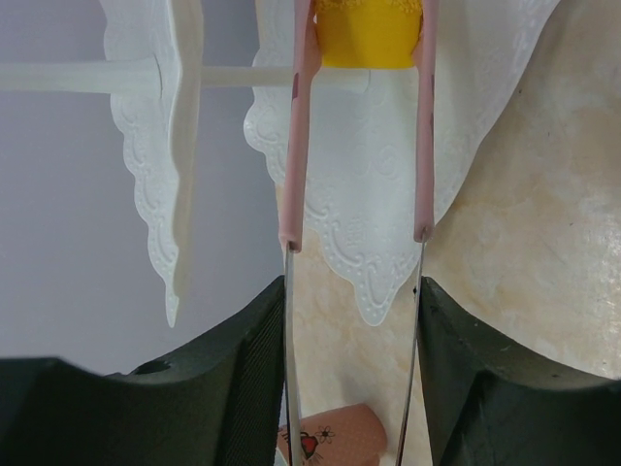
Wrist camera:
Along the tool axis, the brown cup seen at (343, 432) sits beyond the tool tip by 0.01 m.
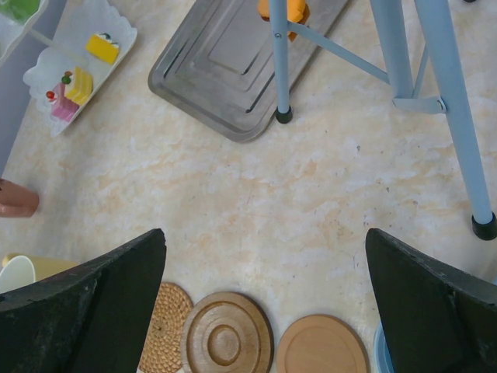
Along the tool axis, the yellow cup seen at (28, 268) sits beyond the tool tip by 0.11 m.
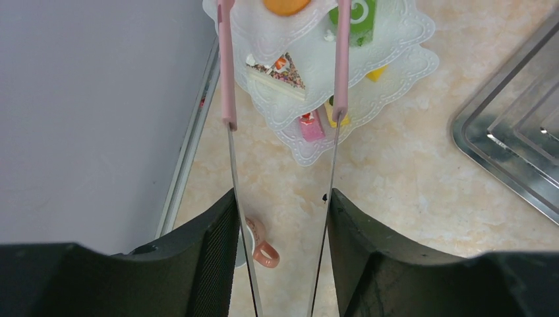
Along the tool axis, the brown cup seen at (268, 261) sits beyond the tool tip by 0.06 m.
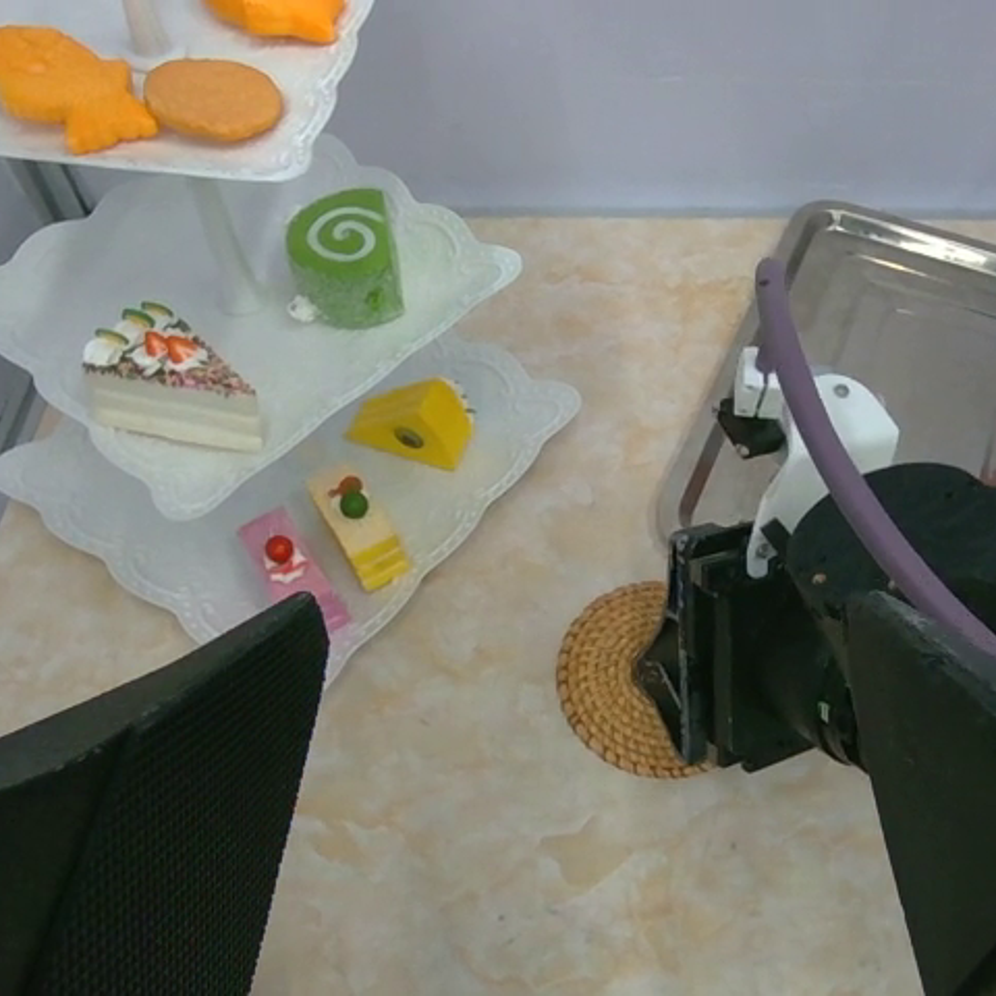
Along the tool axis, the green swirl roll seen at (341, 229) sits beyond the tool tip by 0.27 m.
